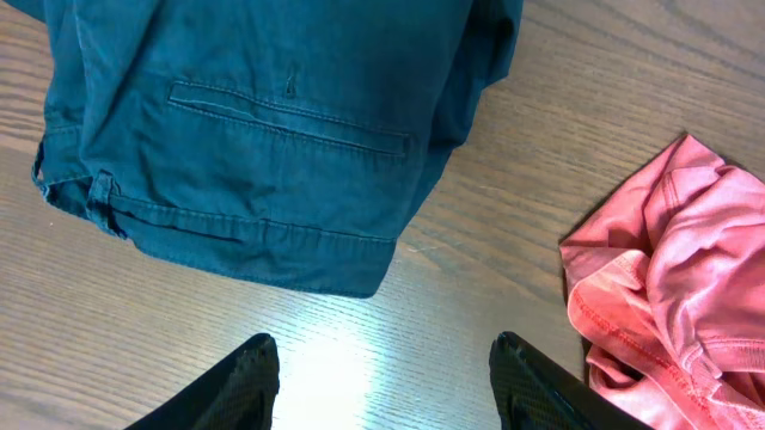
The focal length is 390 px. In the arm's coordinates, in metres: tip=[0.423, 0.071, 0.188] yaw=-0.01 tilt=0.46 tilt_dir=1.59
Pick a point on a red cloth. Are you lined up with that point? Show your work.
Red cloth: at (665, 252)
Going straight down, the gripper lands at: (386, 271)
Offset right in the image ≈ 0.188 m
Offset up in the image ≈ 0.011 m
Image right, in the arm's axes = (cos(yaw), sin(yaw)) = (cos(-0.01), sin(-0.01)) = (1.000, -0.010)
Image up, in the arm's axes = (-sin(yaw), cos(yaw)) = (0.010, 1.000)
Move = offset right · image right + offset up · image up = 0.188 · (1.000, -0.010) + 0.011 · (0.010, 1.000) = (0.188, 0.009) m
New position = tip + move = (0.423, 0.071) + (0.188, 0.009) = (0.611, 0.080) m
Length of the move = √(0.188² + 0.009²) = 0.188 m
Lined up (within 0.02 m)? 0.188 ≥ 0.02, so no
